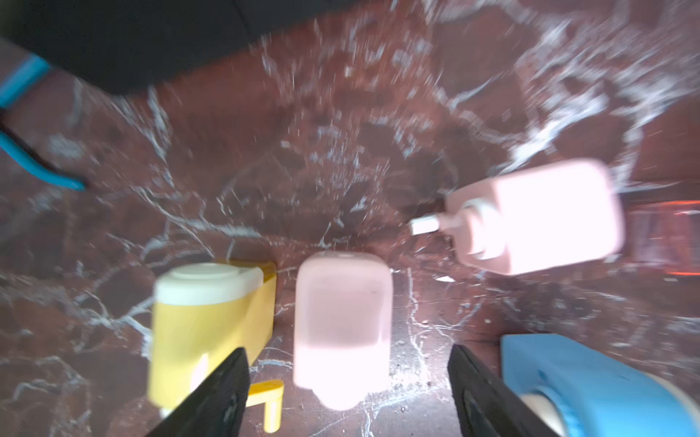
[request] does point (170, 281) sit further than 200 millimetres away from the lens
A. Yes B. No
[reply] B
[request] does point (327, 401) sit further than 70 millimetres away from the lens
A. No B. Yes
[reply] B
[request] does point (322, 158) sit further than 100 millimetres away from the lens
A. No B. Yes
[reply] B
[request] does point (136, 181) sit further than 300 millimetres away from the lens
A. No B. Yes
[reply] A
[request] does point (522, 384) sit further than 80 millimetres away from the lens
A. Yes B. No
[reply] A
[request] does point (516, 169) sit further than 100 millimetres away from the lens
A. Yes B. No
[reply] A
